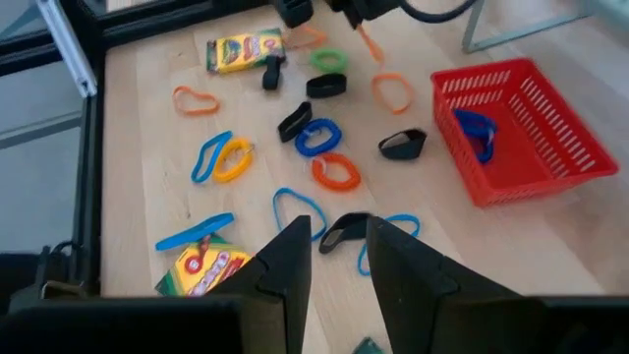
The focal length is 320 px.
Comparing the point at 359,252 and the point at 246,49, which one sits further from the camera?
the point at 246,49

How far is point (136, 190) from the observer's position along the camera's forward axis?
0.36 meters

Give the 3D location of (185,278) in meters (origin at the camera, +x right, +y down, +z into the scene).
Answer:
(-0.117, 0.095, 0.291)

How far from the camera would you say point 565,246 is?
290 mm

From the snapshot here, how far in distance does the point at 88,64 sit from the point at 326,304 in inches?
18.53

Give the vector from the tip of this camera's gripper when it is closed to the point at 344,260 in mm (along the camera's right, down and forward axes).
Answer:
(19, 61, 191)

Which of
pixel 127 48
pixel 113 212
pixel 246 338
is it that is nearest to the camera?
pixel 246 338

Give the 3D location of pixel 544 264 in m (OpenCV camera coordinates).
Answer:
(0.209, 0.080, 0.284)

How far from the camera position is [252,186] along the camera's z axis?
35.2cm

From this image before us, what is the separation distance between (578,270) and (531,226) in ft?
0.16

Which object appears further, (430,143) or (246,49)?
(246,49)

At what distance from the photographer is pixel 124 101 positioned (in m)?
0.45

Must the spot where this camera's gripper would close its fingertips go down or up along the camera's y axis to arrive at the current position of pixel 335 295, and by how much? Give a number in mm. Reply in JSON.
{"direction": "down", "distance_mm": 88}

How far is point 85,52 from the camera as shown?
47.1cm

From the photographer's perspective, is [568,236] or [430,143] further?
[430,143]

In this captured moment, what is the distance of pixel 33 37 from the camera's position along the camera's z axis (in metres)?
0.51

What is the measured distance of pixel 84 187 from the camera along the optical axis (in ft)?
1.20

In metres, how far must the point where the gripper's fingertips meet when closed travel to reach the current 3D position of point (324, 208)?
0.22

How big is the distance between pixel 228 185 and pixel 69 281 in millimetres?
174

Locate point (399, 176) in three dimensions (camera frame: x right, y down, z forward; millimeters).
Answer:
(93, 1, 344)

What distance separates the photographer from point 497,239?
0.30m

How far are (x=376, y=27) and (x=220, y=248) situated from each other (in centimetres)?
39.5

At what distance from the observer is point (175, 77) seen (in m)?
0.46

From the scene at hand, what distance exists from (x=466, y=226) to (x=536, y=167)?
0.349 feet

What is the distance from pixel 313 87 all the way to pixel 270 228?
187mm

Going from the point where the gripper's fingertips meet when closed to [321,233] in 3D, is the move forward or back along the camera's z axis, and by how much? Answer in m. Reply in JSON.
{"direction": "forward", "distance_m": 0.204}

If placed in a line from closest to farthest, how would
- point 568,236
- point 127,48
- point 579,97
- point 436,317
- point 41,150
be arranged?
point 436,317 < point 568,236 < point 579,97 < point 127,48 < point 41,150
